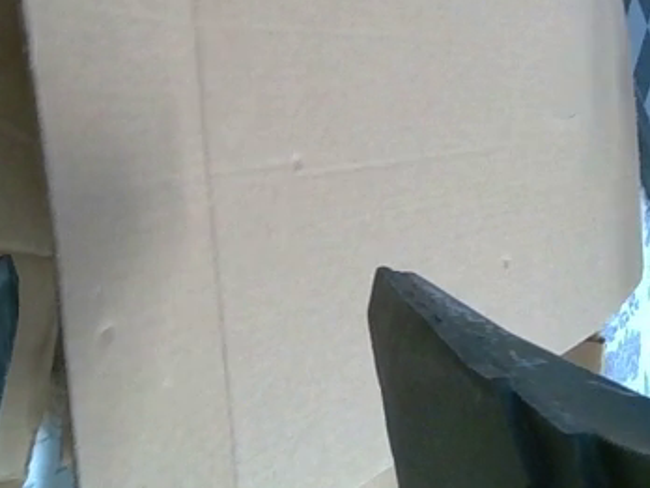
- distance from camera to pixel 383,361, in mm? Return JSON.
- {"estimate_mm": 148}
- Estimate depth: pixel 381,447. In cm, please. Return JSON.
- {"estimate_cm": 24.5}
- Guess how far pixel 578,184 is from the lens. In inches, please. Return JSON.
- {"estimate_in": 14.4}
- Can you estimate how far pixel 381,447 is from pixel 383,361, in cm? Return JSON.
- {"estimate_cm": 10.5}
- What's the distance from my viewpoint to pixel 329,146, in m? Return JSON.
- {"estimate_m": 0.222}
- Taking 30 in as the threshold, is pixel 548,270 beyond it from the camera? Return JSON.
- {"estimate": false}
